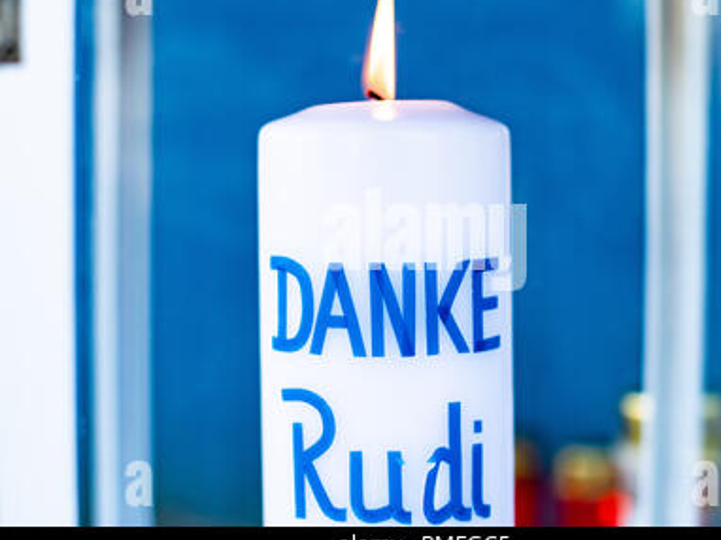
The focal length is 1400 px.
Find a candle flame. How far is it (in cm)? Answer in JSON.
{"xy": [382, 46], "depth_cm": 39.6}
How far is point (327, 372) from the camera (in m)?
0.381
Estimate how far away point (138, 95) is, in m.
0.445
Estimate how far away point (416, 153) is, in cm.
37.1
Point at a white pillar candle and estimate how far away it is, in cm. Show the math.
Position in the image: (387, 316)
Edge pixels: (380, 101), (395, 523)
Apparent span = sqrt((395 - 380)^2 + (523 - 101)^2) = 422 px
Actual span ≈ 11.5 cm
Distance = focal length * actual span / apparent span = 1400 * 11.5 / 422 = 38.2 cm
